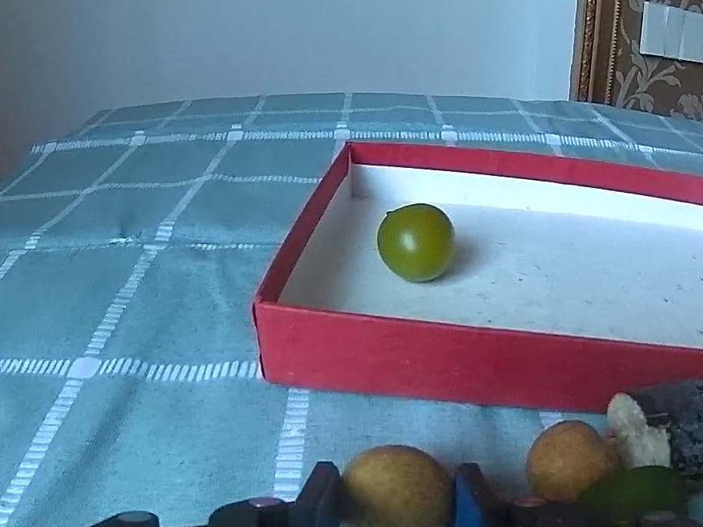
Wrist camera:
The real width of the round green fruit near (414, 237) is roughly 3.4 cm.
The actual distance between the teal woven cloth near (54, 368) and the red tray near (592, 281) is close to 24.6 cm.
